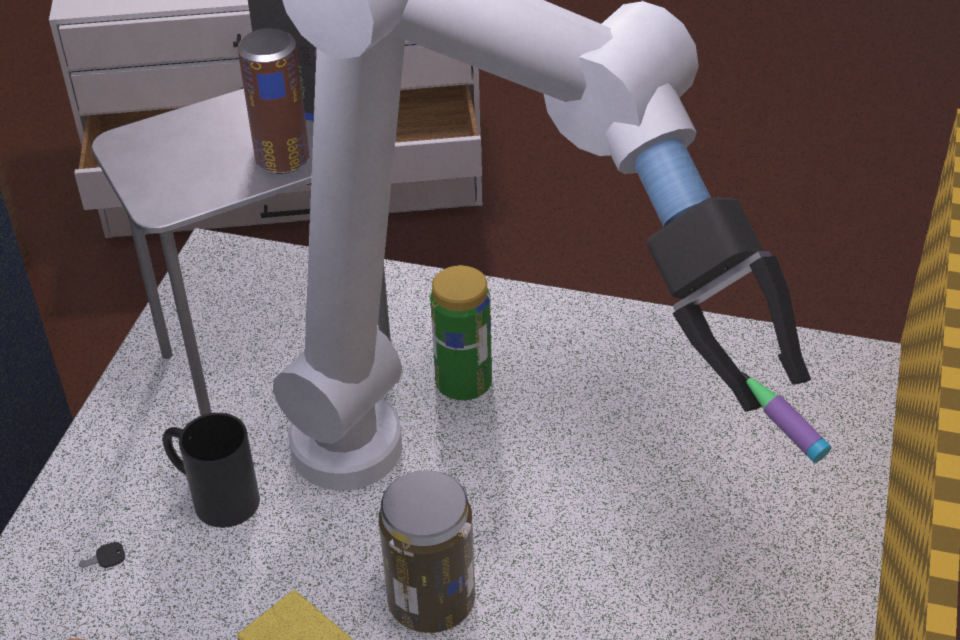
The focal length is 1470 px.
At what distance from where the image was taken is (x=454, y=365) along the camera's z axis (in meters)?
1.563

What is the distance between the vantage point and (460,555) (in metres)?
1.323

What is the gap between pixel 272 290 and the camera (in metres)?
1.744

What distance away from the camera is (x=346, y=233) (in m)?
1.278

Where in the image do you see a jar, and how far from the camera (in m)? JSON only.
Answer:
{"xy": [427, 551], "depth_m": 1.299}

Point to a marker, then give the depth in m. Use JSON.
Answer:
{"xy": [790, 421], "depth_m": 1.110}

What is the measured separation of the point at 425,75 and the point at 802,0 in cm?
129.0

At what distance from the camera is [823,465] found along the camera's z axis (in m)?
1.528

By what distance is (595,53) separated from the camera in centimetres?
115.0

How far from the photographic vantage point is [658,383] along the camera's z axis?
1.619 meters

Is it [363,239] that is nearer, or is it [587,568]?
[363,239]

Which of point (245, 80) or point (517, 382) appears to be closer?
point (245, 80)

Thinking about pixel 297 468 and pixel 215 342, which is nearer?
pixel 297 468

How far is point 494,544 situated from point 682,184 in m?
0.476

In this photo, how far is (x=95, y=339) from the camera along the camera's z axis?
2.899 meters

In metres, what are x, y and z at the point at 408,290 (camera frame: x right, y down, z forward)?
(-0.085, -0.035, 1.739)

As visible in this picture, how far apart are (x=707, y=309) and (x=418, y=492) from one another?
1687 mm

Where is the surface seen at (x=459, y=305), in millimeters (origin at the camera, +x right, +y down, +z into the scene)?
(-21, -15, 1505)

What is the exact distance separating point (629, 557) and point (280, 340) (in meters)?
0.490
